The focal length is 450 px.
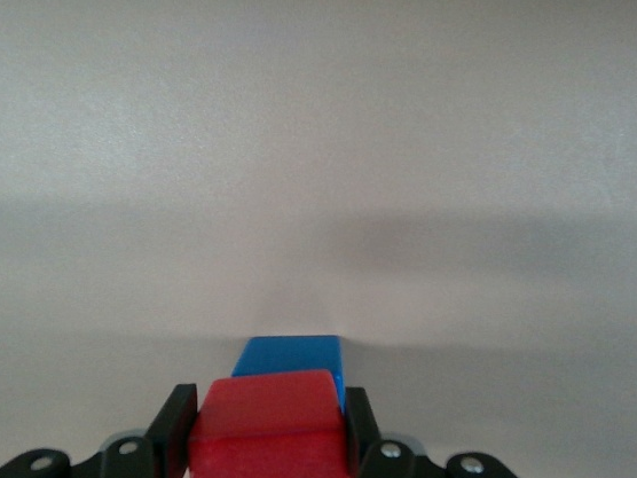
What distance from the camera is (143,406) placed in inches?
9.55

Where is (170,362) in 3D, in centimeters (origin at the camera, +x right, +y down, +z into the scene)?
(-8.2, 6.8, 23.9)

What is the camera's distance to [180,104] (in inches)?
8.72

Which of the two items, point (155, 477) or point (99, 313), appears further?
point (99, 313)

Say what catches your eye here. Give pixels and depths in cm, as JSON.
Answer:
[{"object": "blue block", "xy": [291, 357], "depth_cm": 20.9}, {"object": "red block", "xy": [266, 443], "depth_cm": 13.1}]

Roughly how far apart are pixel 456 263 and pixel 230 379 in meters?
0.13

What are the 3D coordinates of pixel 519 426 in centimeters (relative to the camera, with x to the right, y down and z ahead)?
(10.8, 10.1, 23.9)

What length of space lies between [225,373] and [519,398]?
159 millimetres

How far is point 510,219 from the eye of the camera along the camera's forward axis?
225mm

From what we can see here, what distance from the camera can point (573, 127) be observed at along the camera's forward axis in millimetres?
218

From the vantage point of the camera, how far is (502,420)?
0.783 ft

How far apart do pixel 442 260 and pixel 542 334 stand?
2.58 inches

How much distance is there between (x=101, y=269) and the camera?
0.23 metres

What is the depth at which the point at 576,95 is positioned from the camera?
0.22 m

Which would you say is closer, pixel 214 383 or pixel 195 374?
pixel 214 383

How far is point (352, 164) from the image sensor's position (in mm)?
223

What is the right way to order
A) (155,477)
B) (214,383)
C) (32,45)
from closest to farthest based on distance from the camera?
(155,477)
(214,383)
(32,45)

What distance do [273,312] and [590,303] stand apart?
0.536ft
